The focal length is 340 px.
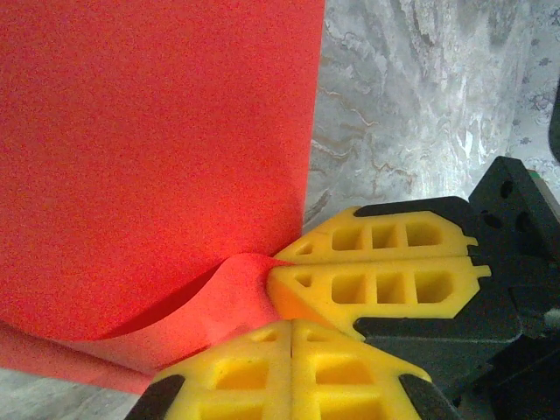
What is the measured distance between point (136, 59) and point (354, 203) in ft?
0.38

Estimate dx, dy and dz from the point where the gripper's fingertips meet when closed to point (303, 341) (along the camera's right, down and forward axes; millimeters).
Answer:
(3, -6, -17)

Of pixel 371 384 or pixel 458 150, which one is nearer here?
pixel 371 384

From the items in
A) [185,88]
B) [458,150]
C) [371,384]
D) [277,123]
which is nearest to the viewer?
[371,384]

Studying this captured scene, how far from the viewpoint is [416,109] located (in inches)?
7.69

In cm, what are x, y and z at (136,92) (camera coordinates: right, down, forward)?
(-3.2, -2.6, 7.4)

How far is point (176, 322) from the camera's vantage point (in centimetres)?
8.3

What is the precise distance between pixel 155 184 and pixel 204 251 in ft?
0.08

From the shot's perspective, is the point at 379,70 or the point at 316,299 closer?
the point at 316,299

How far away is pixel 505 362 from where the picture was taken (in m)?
0.10

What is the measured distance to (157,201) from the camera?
0.08 m

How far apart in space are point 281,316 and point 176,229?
0.05 metres

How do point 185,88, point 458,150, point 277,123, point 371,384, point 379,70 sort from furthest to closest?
1. point 458,150
2. point 379,70
3. point 277,123
4. point 185,88
5. point 371,384

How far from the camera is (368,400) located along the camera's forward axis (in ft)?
0.19

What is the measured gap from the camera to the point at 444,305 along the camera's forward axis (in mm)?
90

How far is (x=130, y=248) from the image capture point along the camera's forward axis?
0.08 m

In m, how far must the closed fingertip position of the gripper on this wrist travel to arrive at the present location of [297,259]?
0.03

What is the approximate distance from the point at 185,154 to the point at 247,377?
2.14 inches

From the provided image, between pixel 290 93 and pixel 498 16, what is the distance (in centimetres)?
28.0

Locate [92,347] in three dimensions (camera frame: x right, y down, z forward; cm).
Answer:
(-4.0, 2.9, 7.2)

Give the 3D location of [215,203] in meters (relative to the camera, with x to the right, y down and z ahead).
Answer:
(-0.019, -0.002, 0.097)

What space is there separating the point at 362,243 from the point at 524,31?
0.43 metres

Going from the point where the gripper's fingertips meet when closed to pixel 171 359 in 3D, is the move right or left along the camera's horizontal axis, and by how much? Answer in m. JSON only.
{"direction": "left", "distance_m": 0.029}

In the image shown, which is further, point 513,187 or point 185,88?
point 513,187

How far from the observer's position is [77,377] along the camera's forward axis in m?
0.08

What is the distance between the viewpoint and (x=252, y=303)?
110 mm

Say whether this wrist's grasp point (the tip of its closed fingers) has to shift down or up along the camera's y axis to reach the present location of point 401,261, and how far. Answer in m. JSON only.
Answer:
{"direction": "up", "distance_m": 0.020}
